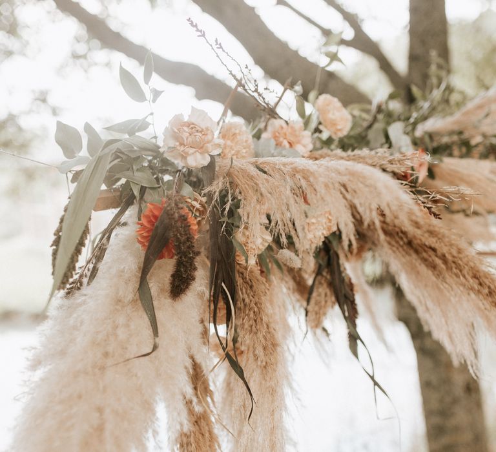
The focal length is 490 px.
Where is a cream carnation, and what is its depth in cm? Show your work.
Location: (191, 139)
Opposite edges: (165, 154), (216, 124)
Size in the image = sqrt((216 - 165)**2 + (154 - 124)**2) = 59 px
Real size ~ 8.3 cm
Depth = focal length * real size / size in the image = 490 * 8.3 / 59 = 68.9 cm
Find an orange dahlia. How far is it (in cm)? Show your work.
Location: (150, 225)
Opposite edges: (136, 229), (197, 225)
Size in the image = sqrt((197 - 136)**2 + (229 - 225)**2) = 61 px
Real size ~ 8.1 cm
Depth = focal length * real size / size in the image = 490 * 8.1 / 61 = 65.1 cm
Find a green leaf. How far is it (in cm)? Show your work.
Location: (79, 213)
Opposite edges: (50, 297), (101, 154)
Size in the image = sqrt((101 - 50)**2 + (297 - 154)**2) = 152 px
Real size ~ 18.7 cm
Depth = focal length * real size / size in the image = 490 * 18.7 / 152 = 60.3 cm
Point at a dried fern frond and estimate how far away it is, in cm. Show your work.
Location: (74, 253)
Opposite edges: (64, 288), (68, 202)
Size in the image = sqrt((68 - 64)**2 + (288 - 202)**2) = 86 px
Real size ~ 11.6 cm
Depth = focal length * real size / size in the image = 490 * 11.6 / 86 = 66.1 cm
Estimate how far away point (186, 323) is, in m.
0.638
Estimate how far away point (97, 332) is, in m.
0.585
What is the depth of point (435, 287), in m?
0.841
